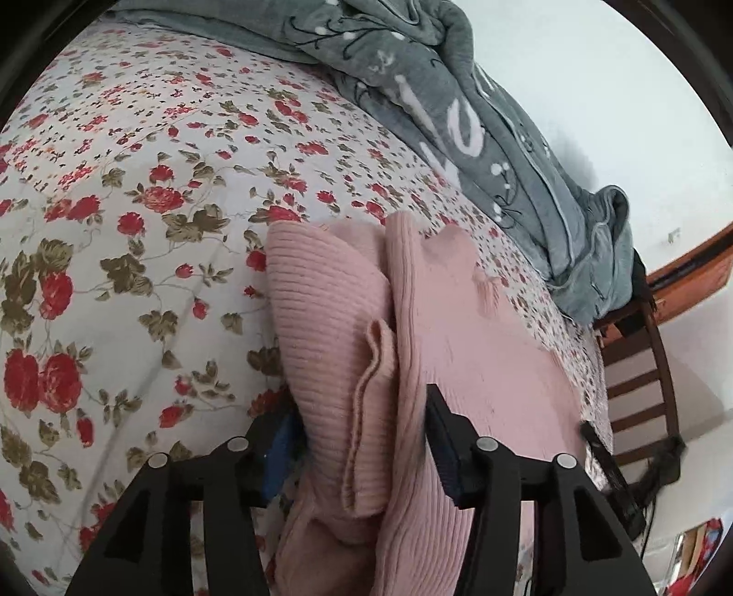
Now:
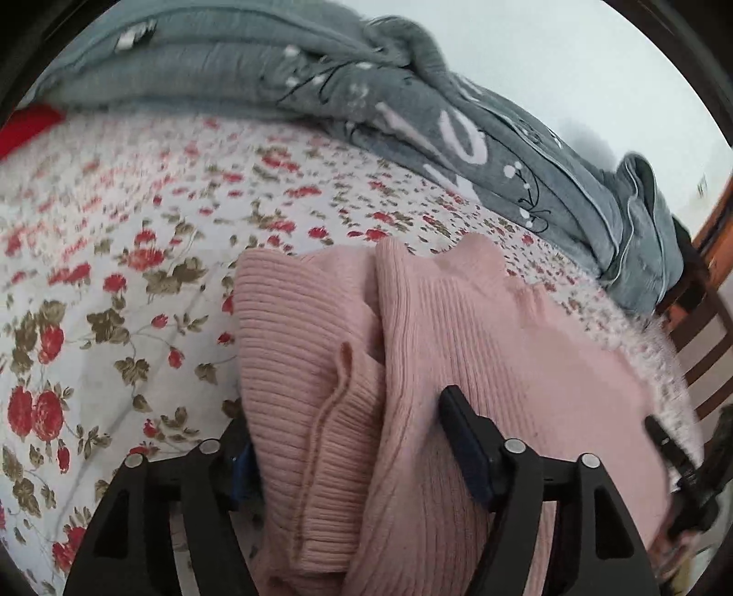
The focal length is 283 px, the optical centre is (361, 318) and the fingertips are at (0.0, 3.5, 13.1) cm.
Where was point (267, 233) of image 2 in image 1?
[283, 190]
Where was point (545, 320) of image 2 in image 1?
[497, 312]
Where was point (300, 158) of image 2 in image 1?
[309, 110]
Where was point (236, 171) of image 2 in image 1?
[251, 112]
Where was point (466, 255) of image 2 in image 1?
[447, 243]
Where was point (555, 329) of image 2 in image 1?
[503, 322]
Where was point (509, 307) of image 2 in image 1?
[472, 297]
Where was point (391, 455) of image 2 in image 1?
[406, 422]
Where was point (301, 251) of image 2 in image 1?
[314, 216]
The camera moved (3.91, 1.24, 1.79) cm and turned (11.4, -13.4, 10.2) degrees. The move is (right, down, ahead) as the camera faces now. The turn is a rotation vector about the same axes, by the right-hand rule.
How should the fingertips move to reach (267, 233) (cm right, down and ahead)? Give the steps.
Same point in image 1: (283, 190)
Lens distortion: large, but it mostly cancels out here
Corrected for the turn = (283, 190) rotated by (-11.4, 13.4, -10.2) degrees = (339, 265)
Shift in x = 339 - 267 = 72 px
Pixels from centre = 339 - 361 = -22 px
Depth = (focal length * move right - pixels from centre * move ahead) / shift = (283 * 3.91 - (-22) * 1.79) / 72 = (1106.53 - (-39.38)) / 72 = 1145.91 / 72 = 15.9 cm
Right of the camera ~ -5.7 cm
Down from the camera ~ -5.2 cm
From the fingertips = (right, down, depth) - fingertips = (-5.7, -5.2, 15.9) - (0.0, 3.5, 13.1) = (-5.7, -8.7, 2.8) cm
If I closed now, would that point be between the fingertips? no
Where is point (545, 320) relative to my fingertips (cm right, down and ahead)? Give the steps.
Same point in image 1: (497, 312)
Lens distortion: too large to triangulate
Depth ~ 21.0 cm
Right of the camera ~ 16.2 cm
Down from the camera ~ 0.1 cm
From the fingertips = (right, down, depth) - fingertips = (16.2, 0.1, 21.0) - (0.0, 3.5, 13.1) = (16.2, -3.4, 7.9) cm
If I closed now, would that point be between the fingertips? no
